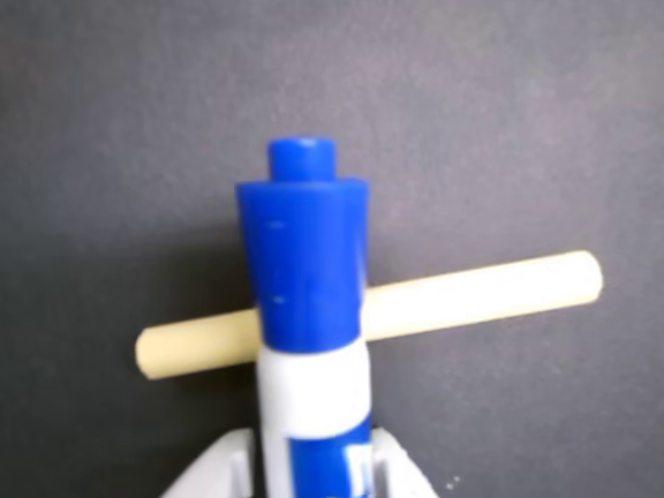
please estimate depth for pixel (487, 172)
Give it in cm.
7.3 cm

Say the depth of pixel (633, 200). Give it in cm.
7.3 cm

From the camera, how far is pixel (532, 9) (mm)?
69 mm

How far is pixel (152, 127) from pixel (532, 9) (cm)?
7.0 cm

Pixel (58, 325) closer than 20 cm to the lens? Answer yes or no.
Yes

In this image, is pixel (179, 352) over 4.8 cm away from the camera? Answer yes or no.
Yes

